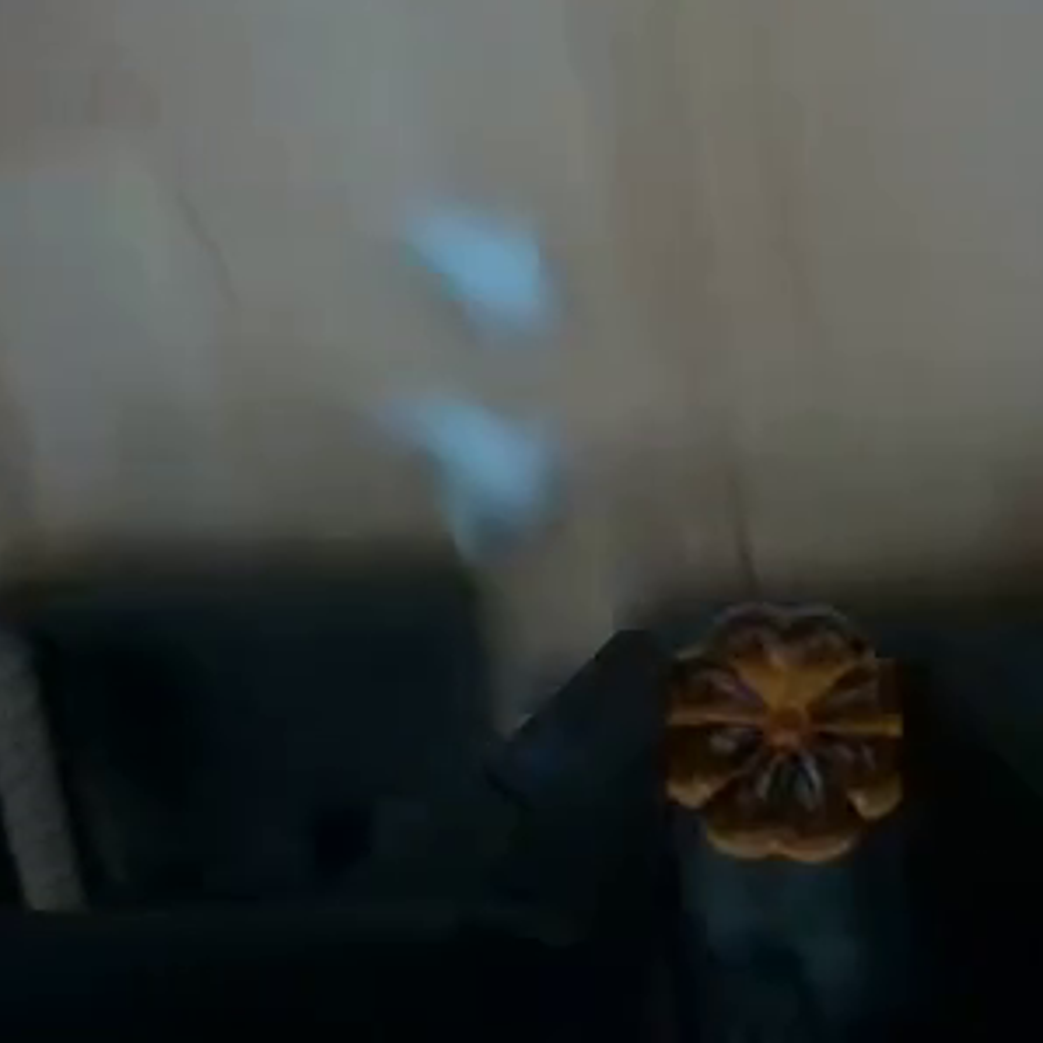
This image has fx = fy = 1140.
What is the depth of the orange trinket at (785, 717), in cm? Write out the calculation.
Actual size ≈ 2.2 cm
Edges: (785, 610), (785, 859)
Apparent size = 859 - 610 = 249 px
Depth = focal length · actual size / apparent size = 1140 · 2.2 / 249 = 10.1 cm
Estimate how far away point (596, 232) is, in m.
0.19
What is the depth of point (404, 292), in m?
0.20
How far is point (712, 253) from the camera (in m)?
0.19
